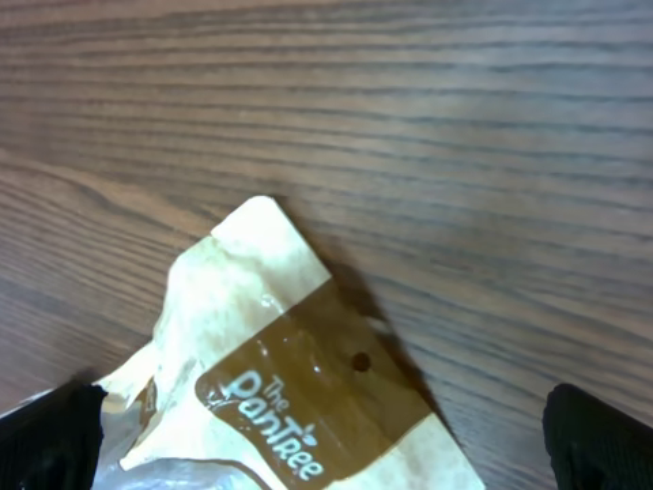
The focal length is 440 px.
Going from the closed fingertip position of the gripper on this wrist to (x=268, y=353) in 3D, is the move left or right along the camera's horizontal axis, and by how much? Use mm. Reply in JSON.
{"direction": "left", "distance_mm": 23}

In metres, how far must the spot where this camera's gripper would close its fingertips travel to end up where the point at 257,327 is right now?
0.077

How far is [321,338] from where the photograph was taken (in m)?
0.169

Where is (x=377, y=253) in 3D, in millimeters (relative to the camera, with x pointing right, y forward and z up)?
(21, 178, -4)

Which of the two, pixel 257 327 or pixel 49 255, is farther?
pixel 49 255

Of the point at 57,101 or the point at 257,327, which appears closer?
the point at 257,327

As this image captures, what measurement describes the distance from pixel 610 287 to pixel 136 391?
0.210m

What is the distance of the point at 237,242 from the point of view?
0.176 metres

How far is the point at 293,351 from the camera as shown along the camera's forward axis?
16.7 cm

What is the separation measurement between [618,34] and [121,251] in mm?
224

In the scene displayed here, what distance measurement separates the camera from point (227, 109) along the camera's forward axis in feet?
0.618

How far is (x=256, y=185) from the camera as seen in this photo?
0.624ft

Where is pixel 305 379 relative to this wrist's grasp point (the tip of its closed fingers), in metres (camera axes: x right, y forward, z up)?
(-0.009, 0.073, -0.016)

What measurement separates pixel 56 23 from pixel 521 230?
23.0 cm

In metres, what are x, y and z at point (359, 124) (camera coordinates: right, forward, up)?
(0.013, 0.171, 0.047)

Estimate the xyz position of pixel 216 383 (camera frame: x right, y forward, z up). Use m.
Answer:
(-0.041, 0.164, -0.051)

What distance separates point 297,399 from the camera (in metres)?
0.167

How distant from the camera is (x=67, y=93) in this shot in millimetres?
216

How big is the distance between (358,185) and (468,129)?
0.046m

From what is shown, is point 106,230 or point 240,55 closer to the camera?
point 240,55

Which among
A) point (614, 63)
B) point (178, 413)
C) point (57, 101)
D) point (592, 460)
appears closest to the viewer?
point (592, 460)

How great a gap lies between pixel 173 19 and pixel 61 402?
0.166m

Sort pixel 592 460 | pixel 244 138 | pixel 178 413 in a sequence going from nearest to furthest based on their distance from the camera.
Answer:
pixel 592 460
pixel 178 413
pixel 244 138

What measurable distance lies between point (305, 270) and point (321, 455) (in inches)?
2.83

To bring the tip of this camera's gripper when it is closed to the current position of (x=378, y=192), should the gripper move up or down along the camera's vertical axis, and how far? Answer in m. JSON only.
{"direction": "up", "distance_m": 0.055}

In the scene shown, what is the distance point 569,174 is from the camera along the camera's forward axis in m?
0.150

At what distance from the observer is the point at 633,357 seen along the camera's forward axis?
0.153 meters
